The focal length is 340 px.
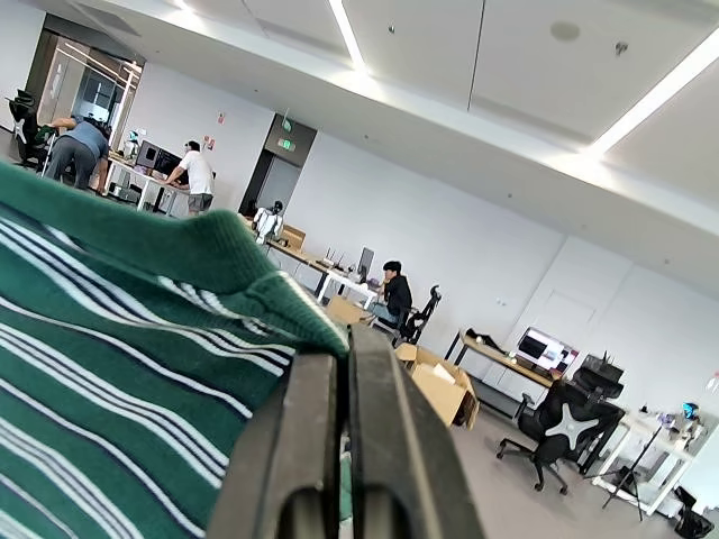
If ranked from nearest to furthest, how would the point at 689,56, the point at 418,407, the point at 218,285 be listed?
the point at 418,407 < the point at 218,285 < the point at 689,56

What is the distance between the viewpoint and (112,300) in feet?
0.36

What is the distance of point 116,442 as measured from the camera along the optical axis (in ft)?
0.38

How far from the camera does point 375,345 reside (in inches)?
3.05

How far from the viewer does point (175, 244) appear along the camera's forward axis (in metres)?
0.09

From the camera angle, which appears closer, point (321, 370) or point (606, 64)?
point (321, 370)

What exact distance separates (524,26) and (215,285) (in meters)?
2.53

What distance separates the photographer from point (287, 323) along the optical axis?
0.270 feet

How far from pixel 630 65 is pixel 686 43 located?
10.95 inches

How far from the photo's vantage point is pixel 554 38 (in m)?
1.89

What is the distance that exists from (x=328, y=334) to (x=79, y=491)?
111 millimetres

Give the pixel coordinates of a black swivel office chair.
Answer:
(557, 431)

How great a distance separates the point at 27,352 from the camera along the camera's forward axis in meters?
0.12

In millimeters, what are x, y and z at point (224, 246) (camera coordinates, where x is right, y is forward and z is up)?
(-33, 84, 11)

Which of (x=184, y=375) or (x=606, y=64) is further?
(x=606, y=64)

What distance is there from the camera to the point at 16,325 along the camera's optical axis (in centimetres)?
11.8

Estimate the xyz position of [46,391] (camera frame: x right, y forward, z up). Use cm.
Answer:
(-10.7, 11.7, -3.4)

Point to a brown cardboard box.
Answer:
(433, 386)

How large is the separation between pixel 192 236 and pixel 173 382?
0.170ft
